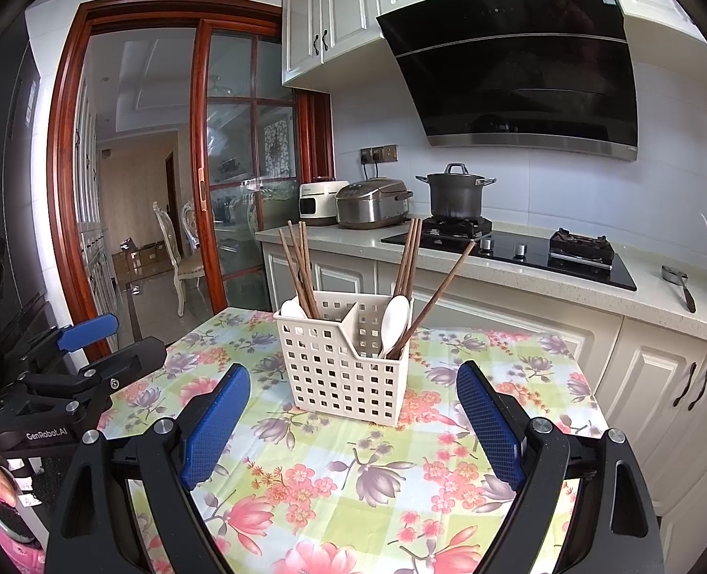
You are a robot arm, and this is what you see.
Q: The spot at pixel (x=497, y=139) is how far from the camera? (in meters) Just the number.
A: 0.93
Q: The spot at pixel (x=276, y=187) is how far from the camera? (in meters) Just the number.
A: 1.64
Q: How far into the scene is the spot at pixel (x=158, y=296), counting from the camera? (in meters) Just the number.
A: 3.06
Q: Estimate depth: the spot at pixel (x=301, y=124). (in meters) Just the number.
A: 1.58
